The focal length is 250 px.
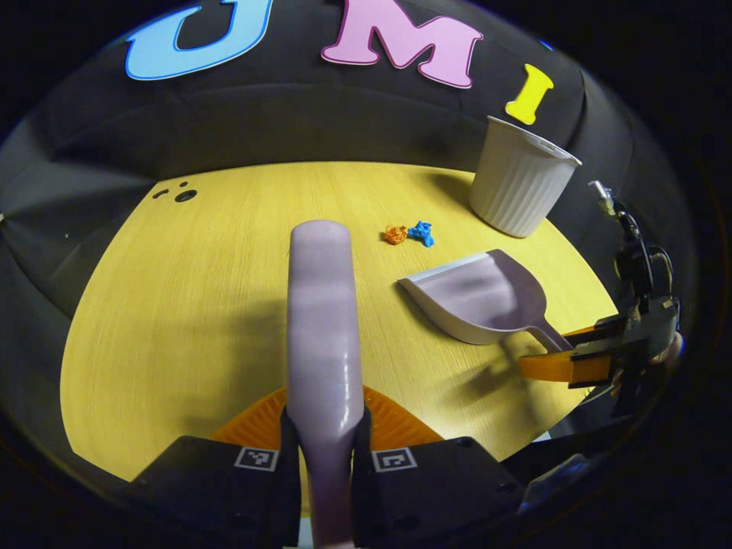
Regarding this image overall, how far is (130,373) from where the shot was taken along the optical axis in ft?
0.537

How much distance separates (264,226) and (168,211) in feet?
0.805

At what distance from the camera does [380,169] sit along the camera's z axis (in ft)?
1.915

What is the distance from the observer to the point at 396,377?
24.3cm

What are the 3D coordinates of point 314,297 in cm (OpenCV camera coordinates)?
(-2.7, 1.4, 12.5)

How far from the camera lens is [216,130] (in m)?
0.383

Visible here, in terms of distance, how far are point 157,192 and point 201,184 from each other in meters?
0.135

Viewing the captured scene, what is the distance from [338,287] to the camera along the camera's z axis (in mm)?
131

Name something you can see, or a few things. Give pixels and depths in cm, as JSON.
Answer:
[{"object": "dustpan", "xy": [476, 297], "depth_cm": 33.3}, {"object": "pale purple broom", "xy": [323, 320], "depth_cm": 11.9}, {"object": "yellow table", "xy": [178, 320], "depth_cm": 22.9}]

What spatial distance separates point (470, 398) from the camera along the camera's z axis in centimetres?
23.3

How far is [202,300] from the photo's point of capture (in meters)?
0.255

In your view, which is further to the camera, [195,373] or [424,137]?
[424,137]

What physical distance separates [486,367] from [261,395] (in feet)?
0.870

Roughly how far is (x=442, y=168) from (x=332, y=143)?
33.9 cm

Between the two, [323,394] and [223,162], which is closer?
[323,394]

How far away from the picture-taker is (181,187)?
0.431 metres

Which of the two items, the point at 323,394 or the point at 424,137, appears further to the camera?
the point at 424,137

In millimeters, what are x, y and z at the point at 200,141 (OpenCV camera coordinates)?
(-366, -365, 390)
